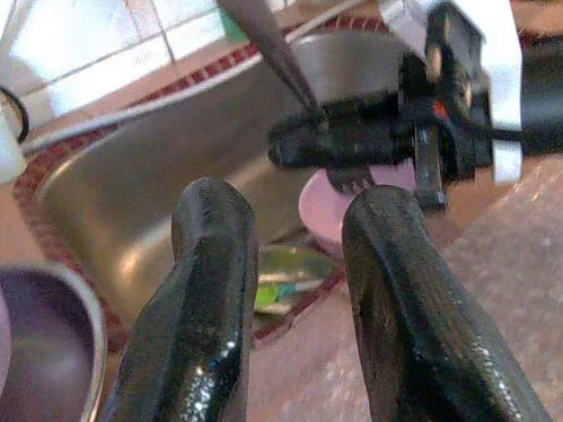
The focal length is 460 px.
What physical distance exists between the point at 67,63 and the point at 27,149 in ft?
0.394

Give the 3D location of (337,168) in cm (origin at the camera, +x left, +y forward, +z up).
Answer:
(-2.9, 24.0, 2.2)

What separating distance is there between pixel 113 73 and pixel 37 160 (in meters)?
0.156

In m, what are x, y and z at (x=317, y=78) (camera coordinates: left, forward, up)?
(-0.045, 0.569, 0.167)

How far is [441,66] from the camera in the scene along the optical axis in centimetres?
16.6

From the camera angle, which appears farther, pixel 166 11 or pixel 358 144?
pixel 166 11

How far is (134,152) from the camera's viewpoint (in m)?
0.467

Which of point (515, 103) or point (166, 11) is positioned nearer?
point (515, 103)

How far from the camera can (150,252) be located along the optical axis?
475mm

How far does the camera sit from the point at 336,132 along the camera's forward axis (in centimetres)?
23.3

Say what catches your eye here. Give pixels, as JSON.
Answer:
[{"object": "fork", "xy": [252, 19]}]

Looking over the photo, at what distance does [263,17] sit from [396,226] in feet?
0.496

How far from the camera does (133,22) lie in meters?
0.515

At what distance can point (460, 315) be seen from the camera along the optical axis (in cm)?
6.4

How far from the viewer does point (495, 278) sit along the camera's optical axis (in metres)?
0.208

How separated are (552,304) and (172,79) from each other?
0.442 metres

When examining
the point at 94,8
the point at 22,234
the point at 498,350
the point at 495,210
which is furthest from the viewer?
the point at 94,8

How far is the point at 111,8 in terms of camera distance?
1.619 ft
